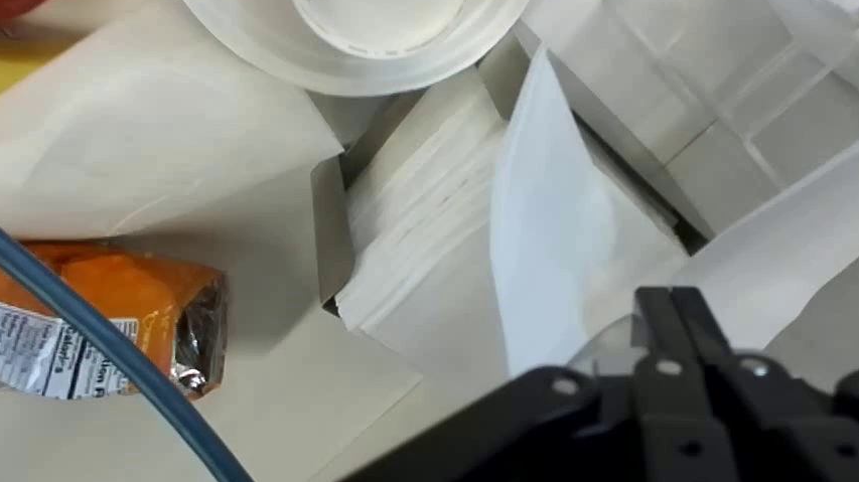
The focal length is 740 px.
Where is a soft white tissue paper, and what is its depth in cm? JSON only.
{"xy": [145, 125], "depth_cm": 30.5}
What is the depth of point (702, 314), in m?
0.152
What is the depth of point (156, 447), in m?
0.497
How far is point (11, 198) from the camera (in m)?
0.321
